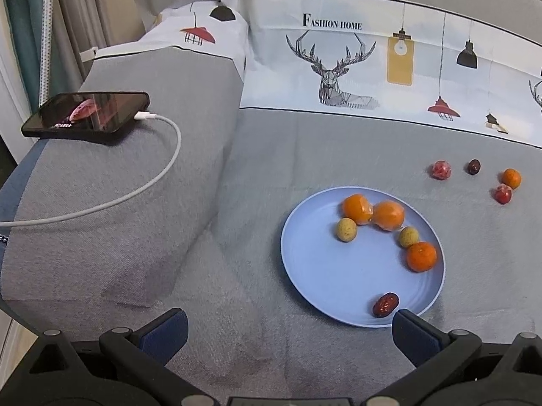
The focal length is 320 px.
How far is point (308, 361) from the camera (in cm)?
30.3
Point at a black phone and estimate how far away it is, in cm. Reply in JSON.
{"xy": [100, 118], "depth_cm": 26.1}
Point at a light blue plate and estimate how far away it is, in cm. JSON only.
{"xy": [342, 278], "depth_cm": 35.8}
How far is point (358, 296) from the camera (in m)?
0.344
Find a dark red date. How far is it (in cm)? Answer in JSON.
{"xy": [387, 303], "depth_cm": 32.1}
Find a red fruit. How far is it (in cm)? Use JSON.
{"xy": [502, 194], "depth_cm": 43.9}
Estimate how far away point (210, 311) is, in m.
0.282
